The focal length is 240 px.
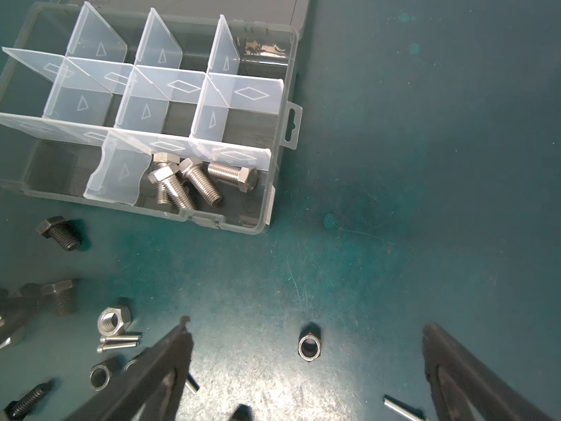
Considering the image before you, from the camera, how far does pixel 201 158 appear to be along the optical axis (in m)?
0.256

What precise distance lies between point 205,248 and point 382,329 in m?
0.193

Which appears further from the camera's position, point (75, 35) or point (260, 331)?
point (75, 35)

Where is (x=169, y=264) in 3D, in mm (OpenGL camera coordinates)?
(-115, -53, -266)

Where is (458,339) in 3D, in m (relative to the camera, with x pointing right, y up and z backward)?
(0.168, -0.113, -0.207)

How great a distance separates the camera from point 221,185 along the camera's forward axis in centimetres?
26.8

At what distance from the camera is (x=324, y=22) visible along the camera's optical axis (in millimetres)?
291

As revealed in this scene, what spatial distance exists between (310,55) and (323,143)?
112 millimetres

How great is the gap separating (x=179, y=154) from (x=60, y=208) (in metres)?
0.162

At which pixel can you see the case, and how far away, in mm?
(288, 73), 227 mm

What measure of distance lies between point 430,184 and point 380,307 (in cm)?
13.1

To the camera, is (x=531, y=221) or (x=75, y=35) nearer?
(x=531, y=221)

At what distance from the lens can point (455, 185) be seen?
0.230 meters

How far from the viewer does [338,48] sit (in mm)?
281

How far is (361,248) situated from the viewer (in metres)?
0.235

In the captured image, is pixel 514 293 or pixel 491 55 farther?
pixel 491 55

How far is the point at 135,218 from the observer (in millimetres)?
283

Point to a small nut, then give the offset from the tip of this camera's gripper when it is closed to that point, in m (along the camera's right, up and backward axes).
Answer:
(310, 348), offset (0.021, -0.076, -0.132)

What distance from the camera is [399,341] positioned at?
215 millimetres
